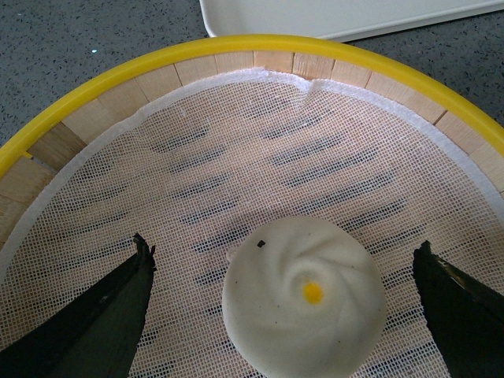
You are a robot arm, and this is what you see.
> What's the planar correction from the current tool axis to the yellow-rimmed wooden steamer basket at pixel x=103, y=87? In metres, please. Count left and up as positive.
0.067, 0.044
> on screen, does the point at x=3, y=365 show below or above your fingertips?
below
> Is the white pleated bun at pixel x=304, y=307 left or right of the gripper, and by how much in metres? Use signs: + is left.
-0.006
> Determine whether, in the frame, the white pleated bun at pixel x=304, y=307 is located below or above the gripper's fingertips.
below
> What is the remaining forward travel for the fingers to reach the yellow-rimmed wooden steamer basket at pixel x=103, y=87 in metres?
0.049
